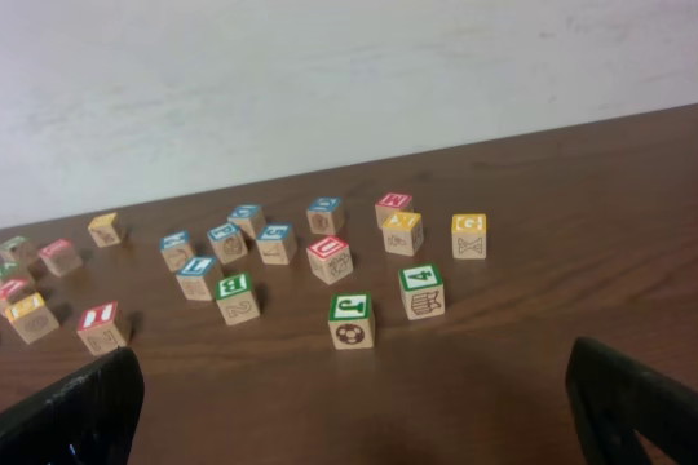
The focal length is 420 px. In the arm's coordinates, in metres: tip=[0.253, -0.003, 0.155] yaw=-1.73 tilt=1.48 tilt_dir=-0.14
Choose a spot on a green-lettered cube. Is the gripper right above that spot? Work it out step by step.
Green-lettered cube: pixel (352, 322)
Spot straight below the gripper: below the image
Gap right in the image: about -0.022 m
Gap up in the image: about 0.169 m
Image right, in the arm's axes = (cos(yaw), sin(yaw)) = (cos(-1.73), sin(-1.73)) = (-0.159, -0.987)
Image up, in the arm's axes = (-sin(yaw), cos(yaw)) = (0.987, -0.159)
Move = gap right * image right + gap up * image up = -0.022 * (-0.159, -0.987) + 0.169 * (0.987, -0.159) = (0.170, -0.005) m
Target = tip + move = (0.253, -0.003) + (0.170, -0.005) = (0.423, -0.008) m
Distance to move = sqrt(0.170^2 + (-0.005)^2) = 0.170 m
Lined up (within 0.02 m)? 0.170 >= 0.02, so no
